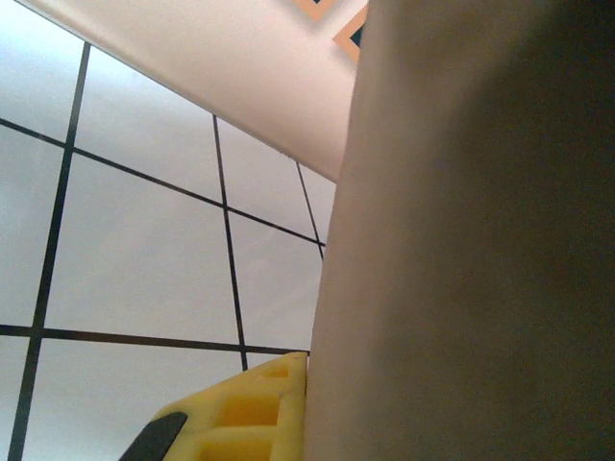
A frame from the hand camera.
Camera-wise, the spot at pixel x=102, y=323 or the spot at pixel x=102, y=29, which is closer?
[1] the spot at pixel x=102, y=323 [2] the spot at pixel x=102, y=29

[1] the spot at pixel x=102, y=323

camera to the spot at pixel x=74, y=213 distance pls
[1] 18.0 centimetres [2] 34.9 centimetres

[1] 18.0 centimetres

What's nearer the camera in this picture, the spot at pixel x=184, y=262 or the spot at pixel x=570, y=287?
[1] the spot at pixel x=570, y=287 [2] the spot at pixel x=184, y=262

[1] the spot at pixel x=570, y=287

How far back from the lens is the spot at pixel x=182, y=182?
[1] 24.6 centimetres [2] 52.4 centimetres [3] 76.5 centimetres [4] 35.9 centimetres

[1] 24.6 centimetres

